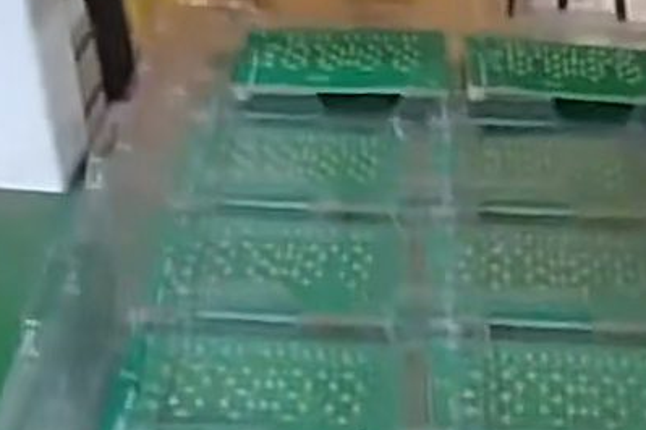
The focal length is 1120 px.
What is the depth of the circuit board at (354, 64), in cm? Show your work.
Endpoints: (235, 62), (447, 62)
Real span ≈ 11.3 cm
Span in the image = 447 − 235 = 212 px
Depth = focal length × real span / span in the image = 1120 × 11.3 / 212 = 59.7 cm
